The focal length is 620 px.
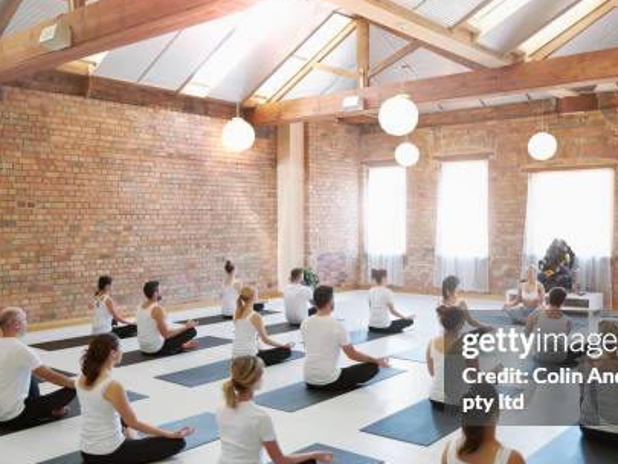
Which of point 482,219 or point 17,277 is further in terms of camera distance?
point 482,219

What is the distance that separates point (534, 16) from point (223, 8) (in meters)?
3.84

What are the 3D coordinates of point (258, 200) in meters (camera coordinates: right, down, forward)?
(-0.77, -0.48, 9.83)

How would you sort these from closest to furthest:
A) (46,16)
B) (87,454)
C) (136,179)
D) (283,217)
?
(87,454)
(46,16)
(136,179)
(283,217)

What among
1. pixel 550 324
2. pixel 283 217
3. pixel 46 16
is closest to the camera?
pixel 550 324

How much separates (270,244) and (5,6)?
4.83m

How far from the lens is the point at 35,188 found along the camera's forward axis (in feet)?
24.3

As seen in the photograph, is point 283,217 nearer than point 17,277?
No

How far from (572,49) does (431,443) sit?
584 cm

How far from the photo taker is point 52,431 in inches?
155

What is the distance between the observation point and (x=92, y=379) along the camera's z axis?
3.12m

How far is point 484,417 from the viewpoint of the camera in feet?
6.69

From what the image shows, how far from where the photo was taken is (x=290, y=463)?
279 centimetres

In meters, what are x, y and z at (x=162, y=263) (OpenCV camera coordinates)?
(-1.95, 0.43, 8.57)

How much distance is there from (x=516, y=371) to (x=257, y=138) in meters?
5.92

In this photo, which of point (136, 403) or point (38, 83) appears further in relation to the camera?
point (38, 83)

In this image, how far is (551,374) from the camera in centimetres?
513

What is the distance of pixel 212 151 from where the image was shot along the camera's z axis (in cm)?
920

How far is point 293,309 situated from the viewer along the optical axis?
7.19 meters

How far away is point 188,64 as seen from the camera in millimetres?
8308

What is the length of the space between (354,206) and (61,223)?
5.13m

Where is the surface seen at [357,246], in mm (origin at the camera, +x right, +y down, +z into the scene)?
(886, 265, 11201)

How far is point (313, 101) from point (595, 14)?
3.70 meters
